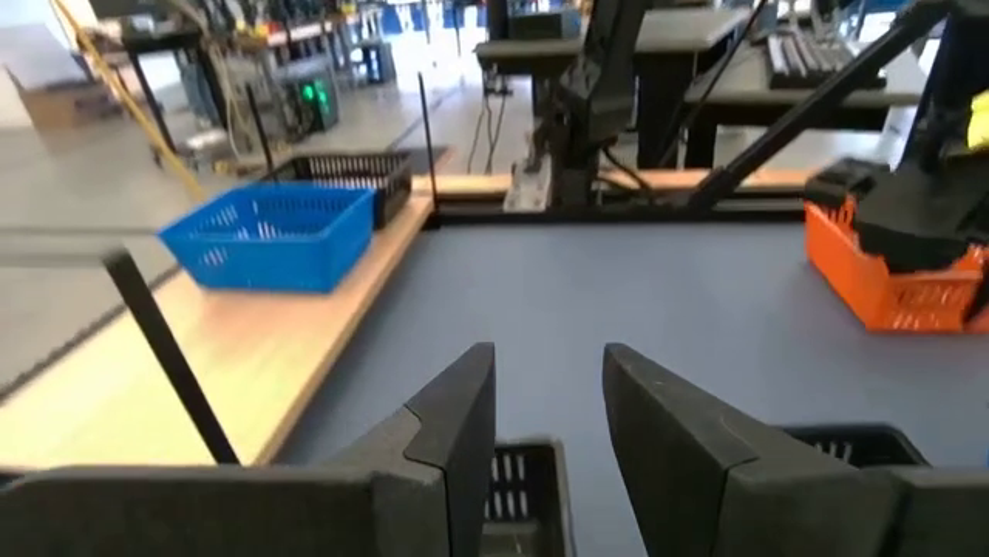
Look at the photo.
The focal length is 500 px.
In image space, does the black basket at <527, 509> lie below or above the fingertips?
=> below
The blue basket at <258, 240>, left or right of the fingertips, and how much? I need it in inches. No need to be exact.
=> left by 8
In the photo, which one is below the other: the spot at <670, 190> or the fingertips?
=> the fingertips
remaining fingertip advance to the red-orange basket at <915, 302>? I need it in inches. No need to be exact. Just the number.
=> 10
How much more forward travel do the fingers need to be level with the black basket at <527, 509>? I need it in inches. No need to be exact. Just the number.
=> 4
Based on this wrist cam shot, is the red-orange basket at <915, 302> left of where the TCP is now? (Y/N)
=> N
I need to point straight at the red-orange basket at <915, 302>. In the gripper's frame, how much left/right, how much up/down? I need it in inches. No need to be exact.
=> right by 12 and down by 3
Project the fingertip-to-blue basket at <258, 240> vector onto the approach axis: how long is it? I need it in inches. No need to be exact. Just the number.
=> 11
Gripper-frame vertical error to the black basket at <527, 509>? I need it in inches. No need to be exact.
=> down by 6
